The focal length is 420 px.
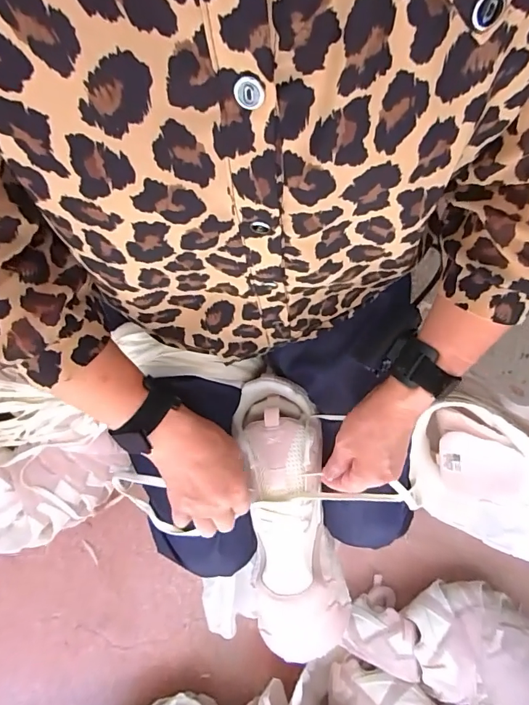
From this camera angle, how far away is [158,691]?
0.756 meters

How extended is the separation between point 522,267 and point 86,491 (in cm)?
73.7

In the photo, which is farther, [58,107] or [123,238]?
[123,238]

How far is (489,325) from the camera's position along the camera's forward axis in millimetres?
298

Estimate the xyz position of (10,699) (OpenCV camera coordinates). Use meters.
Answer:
(-0.462, 0.631, 0.762)

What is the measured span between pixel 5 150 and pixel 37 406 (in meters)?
0.647

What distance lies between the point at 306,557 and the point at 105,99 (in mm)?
404

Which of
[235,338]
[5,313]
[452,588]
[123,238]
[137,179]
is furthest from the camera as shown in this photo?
[452,588]

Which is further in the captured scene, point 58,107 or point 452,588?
point 452,588

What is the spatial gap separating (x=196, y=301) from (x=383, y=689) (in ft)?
2.308

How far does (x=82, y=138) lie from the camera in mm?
183

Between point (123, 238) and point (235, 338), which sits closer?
point (123, 238)

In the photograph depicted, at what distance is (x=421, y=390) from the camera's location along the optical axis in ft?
1.064

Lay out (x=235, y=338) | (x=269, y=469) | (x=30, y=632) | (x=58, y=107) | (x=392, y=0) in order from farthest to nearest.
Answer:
(x=30, y=632)
(x=269, y=469)
(x=235, y=338)
(x=58, y=107)
(x=392, y=0)

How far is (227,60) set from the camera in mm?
160

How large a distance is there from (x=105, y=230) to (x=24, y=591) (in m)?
0.876

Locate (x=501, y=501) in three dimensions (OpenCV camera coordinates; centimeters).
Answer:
(26.0, 16.4, 45.4)

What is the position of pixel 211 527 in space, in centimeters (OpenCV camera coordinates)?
(-5.0, 16.3, 38.9)

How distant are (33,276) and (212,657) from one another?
0.786 meters

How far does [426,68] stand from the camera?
169mm

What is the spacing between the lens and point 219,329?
1.178 ft

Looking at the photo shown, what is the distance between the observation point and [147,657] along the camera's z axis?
0.771m

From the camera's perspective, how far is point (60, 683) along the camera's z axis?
0.763m
